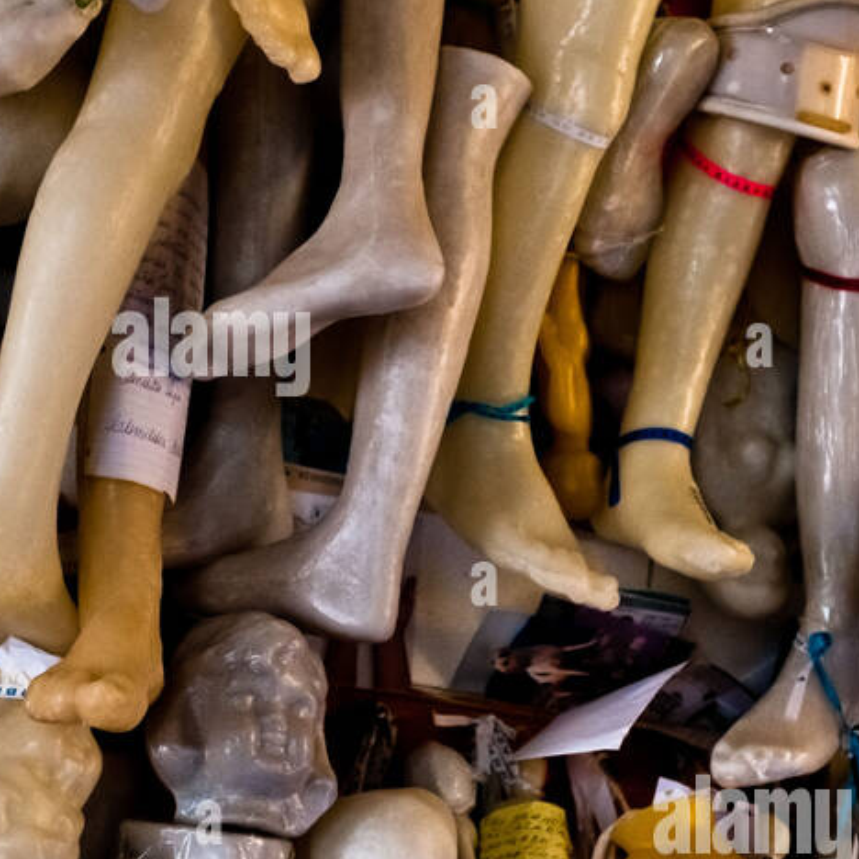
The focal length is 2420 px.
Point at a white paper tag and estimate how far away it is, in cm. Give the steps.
Position in the image: (149, 351)
Edges: (123, 481), (197, 166)
Apparent size = √((197 − 123)² + (481 − 166)²) = 324 px
True size ≈ 15.3 cm
Distance = focal length × true size / apparent size = 2420 × 15.3 / 324 = 114.3 cm
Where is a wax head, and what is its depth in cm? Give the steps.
Position in the image: (245, 725)
Edges: (228, 617), (259, 828)
Apparent size = √((259 − 228)² + (828 − 617)²) = 213 px
True size ≈ 9.9 cm
Distance = focal length × true size / apparent size = 2420 × 9.9 / 213 = 112.5 cm
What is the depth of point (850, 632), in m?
1.330
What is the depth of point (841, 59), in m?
1.342
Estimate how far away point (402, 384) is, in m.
1.181
